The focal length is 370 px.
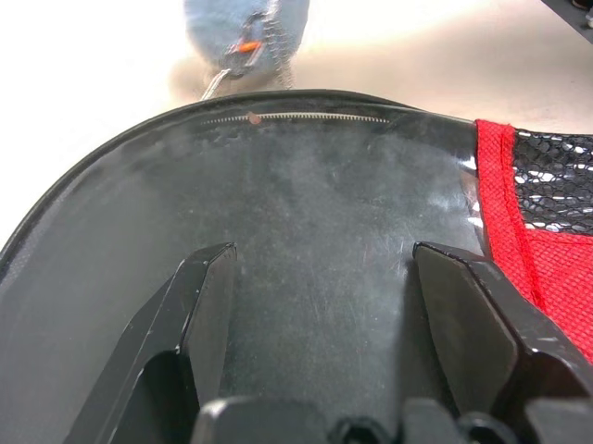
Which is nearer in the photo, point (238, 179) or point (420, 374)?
point (420, 374)

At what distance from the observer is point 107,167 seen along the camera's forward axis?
139 mm

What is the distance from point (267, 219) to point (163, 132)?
0.063 metres

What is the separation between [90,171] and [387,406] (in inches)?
5.09

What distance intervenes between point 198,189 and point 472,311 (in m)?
0.096

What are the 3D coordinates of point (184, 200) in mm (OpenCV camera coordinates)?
(-39, -9, 129)

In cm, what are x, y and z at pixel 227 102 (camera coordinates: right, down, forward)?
(-2.9, -5.2, 15.2)

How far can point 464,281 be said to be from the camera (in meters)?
0.074

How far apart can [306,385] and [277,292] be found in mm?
26

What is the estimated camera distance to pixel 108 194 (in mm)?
132

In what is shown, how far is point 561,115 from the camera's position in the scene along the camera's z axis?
0.146 m

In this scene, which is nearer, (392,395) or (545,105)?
(392,395)

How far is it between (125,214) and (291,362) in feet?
0.256

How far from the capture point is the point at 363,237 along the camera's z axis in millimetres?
114

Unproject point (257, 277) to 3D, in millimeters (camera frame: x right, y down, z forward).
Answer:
(-11, 15, 108)

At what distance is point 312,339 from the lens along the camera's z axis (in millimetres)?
97

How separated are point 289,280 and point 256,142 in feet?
0.198

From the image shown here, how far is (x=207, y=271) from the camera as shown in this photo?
0.077 metres

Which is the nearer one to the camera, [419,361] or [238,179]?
[419,361]

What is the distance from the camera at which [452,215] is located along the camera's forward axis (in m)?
0.115

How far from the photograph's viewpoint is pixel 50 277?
11.5cm
